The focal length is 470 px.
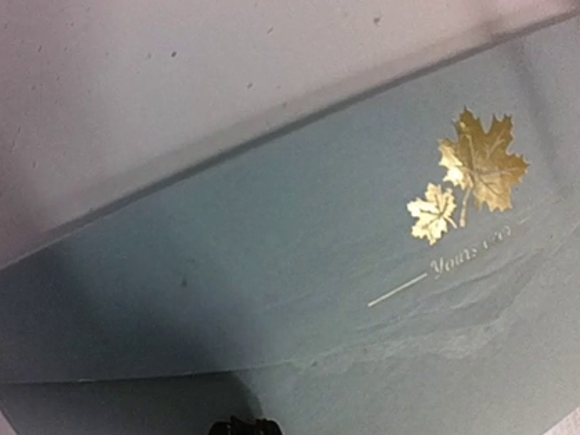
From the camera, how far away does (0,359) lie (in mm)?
81

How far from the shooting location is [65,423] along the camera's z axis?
0.087 m

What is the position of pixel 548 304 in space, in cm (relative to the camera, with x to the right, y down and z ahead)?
(6.9, 2.3, 11.1)

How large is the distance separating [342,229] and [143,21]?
5.5 centimetres

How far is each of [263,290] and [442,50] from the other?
62 mm

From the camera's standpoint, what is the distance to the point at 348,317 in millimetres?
97

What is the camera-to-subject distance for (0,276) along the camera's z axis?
0.079m

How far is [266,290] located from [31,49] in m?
0.065

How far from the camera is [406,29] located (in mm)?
91

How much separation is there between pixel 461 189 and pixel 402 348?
37mm

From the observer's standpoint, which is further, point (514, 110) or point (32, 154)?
point (514, 110)

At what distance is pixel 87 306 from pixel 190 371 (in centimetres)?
2.4

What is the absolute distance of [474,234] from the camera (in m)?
0.100

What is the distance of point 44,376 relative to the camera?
0.275 ft

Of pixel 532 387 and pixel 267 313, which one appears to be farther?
pixel 532 387

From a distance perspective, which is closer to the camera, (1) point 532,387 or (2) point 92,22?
(2) point 92,22

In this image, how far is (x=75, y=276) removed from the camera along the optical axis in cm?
8.2

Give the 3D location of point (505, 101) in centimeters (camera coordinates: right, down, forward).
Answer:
(4.9, -2.5, 9.7)

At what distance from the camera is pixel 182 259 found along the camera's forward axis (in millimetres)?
87

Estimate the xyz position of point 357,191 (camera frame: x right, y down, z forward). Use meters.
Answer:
(0.013, -0.005, 0.092)

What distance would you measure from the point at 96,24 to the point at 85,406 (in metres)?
0.077
